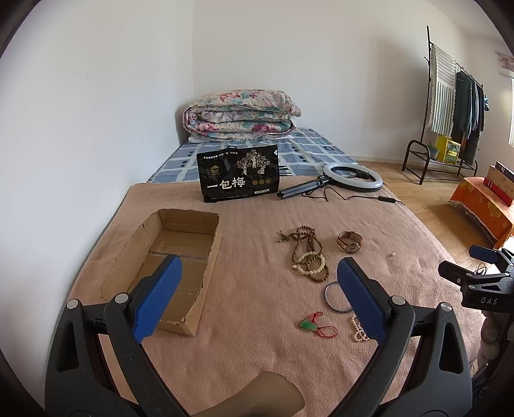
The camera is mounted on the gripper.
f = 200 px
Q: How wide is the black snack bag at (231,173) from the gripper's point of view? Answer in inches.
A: 5.8 in.
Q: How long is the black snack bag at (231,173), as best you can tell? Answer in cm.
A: 23.3 cm.
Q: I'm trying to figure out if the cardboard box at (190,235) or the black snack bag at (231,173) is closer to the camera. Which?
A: The cardboard box.
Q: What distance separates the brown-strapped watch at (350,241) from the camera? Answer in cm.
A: 43.0 cm.
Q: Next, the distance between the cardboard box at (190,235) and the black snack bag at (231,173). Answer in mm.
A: 217 mm.
